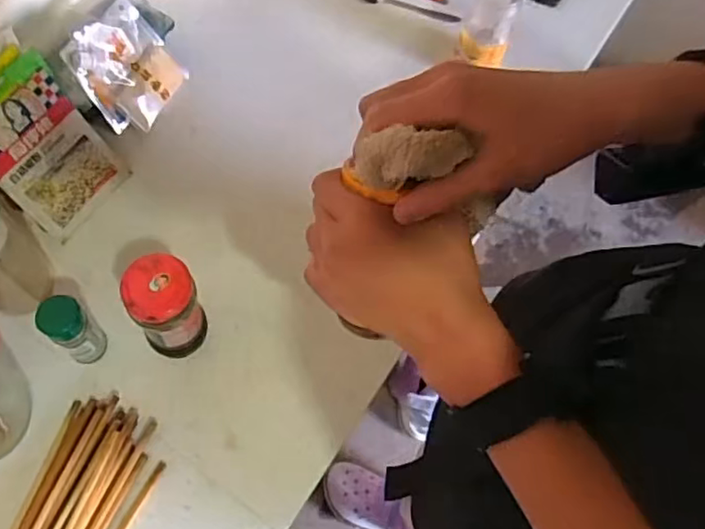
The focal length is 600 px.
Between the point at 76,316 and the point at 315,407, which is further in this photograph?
the point at 315,407

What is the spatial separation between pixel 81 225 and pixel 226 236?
0.176 m

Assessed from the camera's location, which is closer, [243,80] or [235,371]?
[235,371]

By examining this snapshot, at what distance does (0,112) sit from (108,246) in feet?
0.615

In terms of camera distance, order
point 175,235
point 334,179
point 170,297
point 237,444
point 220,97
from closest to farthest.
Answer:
1. point 334,179
2. point 170,297
3. point 237,444
4. point 175,235
5. point 220,97

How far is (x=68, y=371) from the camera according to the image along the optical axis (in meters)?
0.601

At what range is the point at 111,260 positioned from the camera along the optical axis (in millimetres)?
662

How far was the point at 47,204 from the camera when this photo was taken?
653 millimetres

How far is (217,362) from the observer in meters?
0.637

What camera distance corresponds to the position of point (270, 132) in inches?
31.36

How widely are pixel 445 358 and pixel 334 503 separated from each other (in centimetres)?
105.3

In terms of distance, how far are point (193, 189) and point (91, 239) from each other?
0.142 meters

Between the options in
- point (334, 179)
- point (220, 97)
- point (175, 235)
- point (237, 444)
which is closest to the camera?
point (334, 179)

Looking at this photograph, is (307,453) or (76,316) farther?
(307,453)

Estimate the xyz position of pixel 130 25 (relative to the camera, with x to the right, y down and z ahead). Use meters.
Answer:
(-0.280, -0.302, 0.714)

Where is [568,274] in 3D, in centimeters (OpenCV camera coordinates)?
(17.7, 0.7, 53.0)

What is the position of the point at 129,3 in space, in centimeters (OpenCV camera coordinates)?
(-28.3, -33.1, 71.5)

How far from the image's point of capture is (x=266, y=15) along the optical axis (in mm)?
862

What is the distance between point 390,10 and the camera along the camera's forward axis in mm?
876

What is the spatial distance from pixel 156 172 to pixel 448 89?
507 mm

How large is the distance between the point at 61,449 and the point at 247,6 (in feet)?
2.159

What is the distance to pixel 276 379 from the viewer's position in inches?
25.35

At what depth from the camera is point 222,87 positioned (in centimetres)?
81.0
